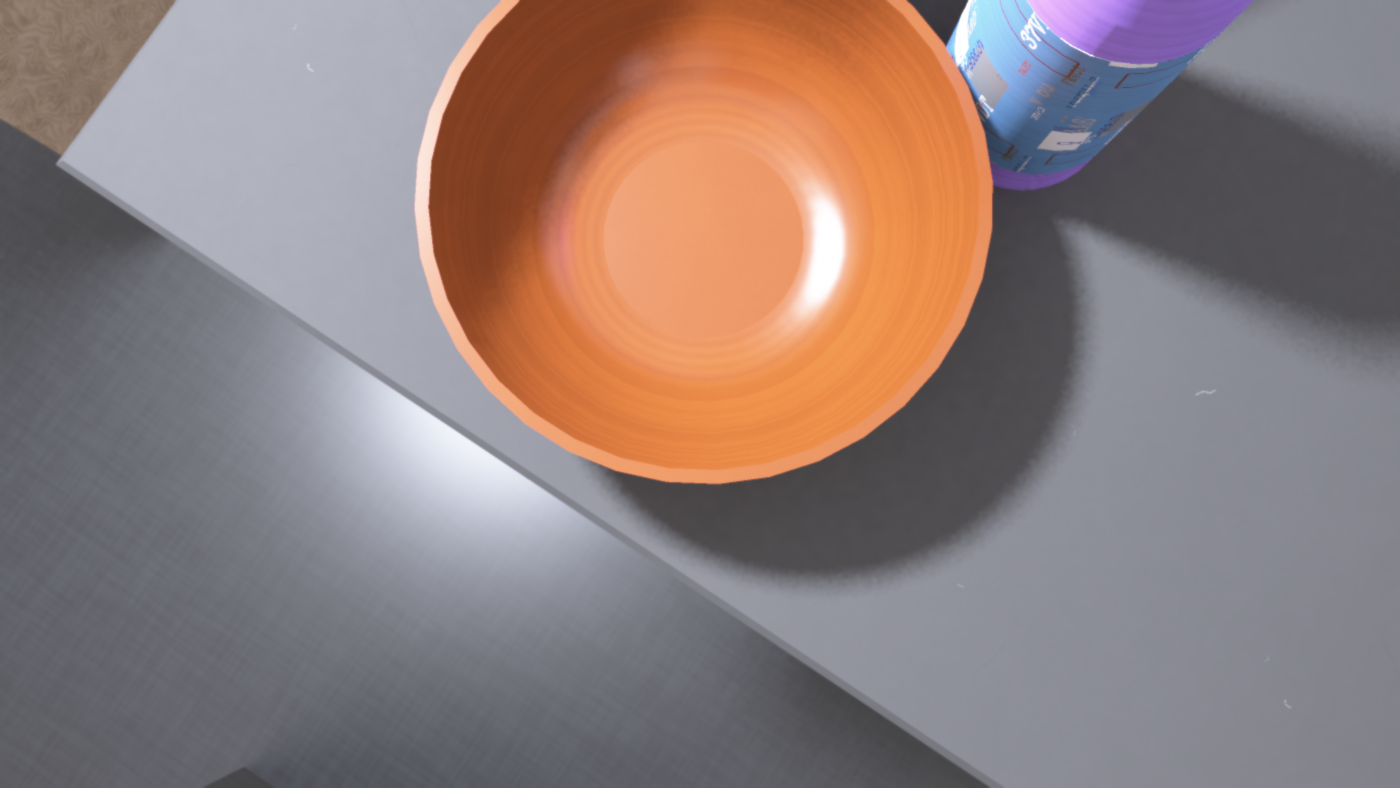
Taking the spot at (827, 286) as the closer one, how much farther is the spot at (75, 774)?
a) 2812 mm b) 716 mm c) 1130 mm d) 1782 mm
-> b
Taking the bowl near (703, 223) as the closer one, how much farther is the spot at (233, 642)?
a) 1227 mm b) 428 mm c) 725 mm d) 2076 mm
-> c
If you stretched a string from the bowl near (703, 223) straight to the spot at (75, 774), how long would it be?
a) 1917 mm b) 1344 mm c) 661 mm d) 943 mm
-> d
